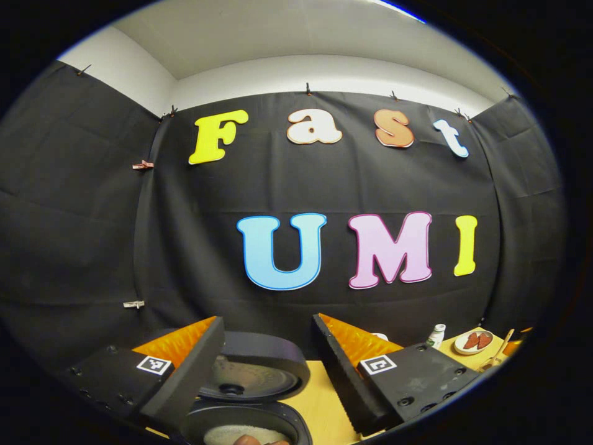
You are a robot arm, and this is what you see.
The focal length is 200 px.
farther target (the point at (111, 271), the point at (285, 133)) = The point at (285, 133)
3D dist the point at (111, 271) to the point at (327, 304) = 882 mm
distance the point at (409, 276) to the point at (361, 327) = 291 mm
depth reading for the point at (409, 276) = 668 mm
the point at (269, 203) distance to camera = 766 mm
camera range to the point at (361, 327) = 657 mm
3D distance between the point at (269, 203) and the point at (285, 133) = 382 mm
